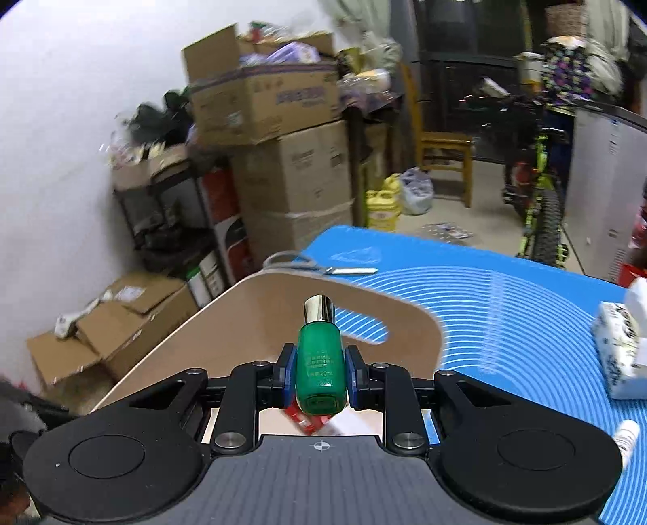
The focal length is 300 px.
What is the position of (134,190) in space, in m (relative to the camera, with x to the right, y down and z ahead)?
(-0.632, -0.319, 0.843)

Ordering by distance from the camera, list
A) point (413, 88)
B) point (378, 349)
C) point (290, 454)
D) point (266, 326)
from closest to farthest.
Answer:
point (290, 454) < point (378, 349) < point (266, 326) < point (413, 88)

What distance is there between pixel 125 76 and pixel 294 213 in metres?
0.950

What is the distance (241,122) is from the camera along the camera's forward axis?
74.5cm

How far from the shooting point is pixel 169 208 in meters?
1.098

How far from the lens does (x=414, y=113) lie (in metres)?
1.623

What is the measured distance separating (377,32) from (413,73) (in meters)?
0.549

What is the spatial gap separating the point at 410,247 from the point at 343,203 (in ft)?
2.359

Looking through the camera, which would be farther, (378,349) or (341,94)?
(341,94)

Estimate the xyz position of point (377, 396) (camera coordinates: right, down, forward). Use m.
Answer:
(0.018, 0.036, 0.091)

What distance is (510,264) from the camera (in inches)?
18.27

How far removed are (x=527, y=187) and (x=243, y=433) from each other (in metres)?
1.286

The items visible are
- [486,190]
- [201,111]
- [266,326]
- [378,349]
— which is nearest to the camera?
[378,349]

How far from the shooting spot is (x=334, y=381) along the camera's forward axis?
0.355ft

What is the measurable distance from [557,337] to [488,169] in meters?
2.697

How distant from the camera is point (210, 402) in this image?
8.5 centimetres

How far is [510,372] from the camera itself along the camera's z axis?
0.974 feet

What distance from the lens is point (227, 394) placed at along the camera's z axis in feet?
0.251

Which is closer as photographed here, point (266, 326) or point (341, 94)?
point (266, 326)

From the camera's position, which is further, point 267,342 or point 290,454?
point 267,342

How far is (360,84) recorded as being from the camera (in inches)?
42.97

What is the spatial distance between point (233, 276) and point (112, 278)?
53.6cm

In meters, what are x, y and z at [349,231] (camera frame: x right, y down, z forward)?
(0.056, -0.110, 0.619)
